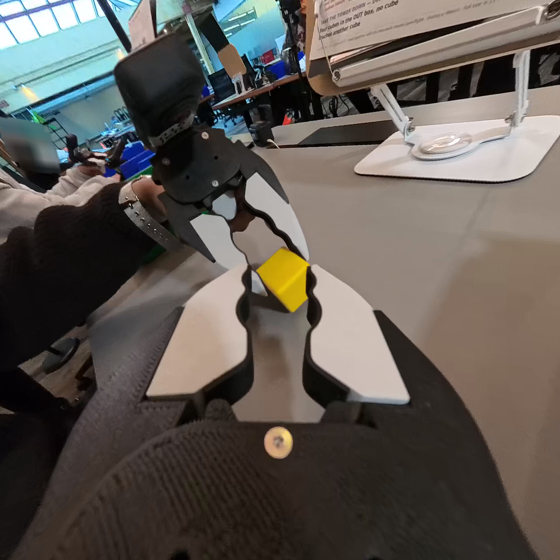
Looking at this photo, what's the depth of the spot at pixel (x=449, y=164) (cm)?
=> Looks like 32.1 centimeters.
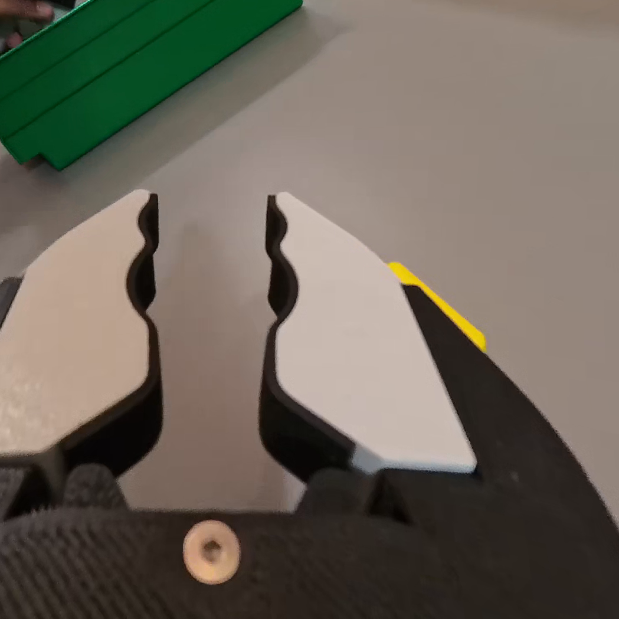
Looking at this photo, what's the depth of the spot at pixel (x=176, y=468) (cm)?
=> Looks like 20.3 centimeters.
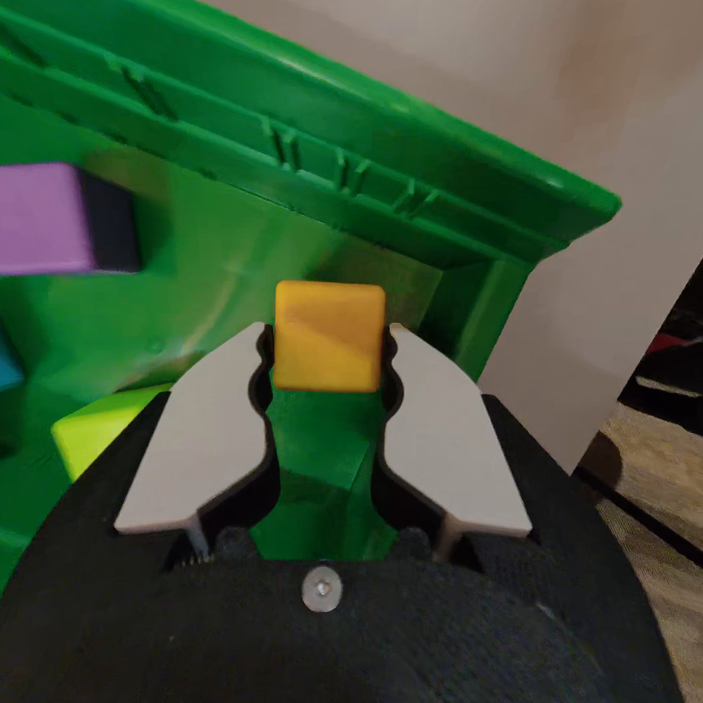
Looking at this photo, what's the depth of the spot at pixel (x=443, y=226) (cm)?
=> Looks like 12.9 centimeters.
